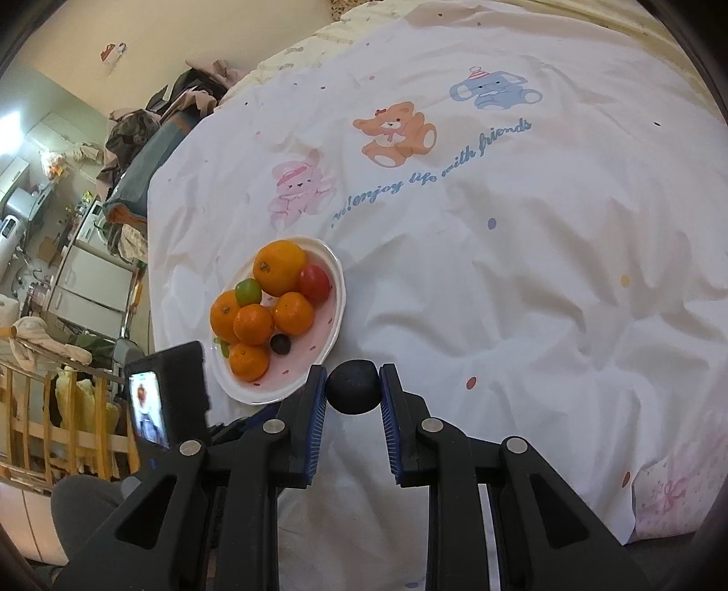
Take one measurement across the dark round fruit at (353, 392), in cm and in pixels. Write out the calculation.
Actual size ~ 2.4 cm
Endpoints: (353, 359), (353, 414)
Size in the image = 414 - 359 = 55 px
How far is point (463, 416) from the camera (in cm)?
17.8
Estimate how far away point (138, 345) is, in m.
1.637
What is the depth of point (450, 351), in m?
0.209
